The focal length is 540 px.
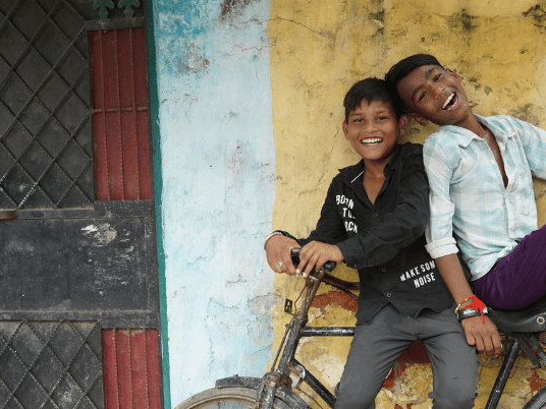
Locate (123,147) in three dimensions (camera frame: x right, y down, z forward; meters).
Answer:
(-0.77, -0.30, 2.74)

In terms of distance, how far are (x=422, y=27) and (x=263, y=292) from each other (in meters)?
1.45

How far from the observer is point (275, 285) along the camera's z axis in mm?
2633

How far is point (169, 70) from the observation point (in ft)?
8.56

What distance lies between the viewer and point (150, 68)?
2.63 metres

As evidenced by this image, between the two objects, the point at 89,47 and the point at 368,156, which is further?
the point at 89,47

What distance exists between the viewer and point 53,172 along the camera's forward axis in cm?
279

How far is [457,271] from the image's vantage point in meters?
2.08

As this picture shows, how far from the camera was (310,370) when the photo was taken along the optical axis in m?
2.65

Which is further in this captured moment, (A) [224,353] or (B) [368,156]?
(A) [224,353]

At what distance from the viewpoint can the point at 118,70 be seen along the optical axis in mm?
2705

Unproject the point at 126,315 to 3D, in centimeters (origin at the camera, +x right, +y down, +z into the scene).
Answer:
(-76, 58, 277)

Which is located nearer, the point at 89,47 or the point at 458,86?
the point at 458,86

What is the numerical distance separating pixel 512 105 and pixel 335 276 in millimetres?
1128

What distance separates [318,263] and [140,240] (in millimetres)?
1120

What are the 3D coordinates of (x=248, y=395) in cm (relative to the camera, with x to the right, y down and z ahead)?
(-10, 79, 222)

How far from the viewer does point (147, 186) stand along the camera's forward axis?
274 centimetres

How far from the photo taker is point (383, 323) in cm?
217

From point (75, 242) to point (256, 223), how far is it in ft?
3.19

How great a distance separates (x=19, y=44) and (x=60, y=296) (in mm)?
1342

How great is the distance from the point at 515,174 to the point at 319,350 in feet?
3.99
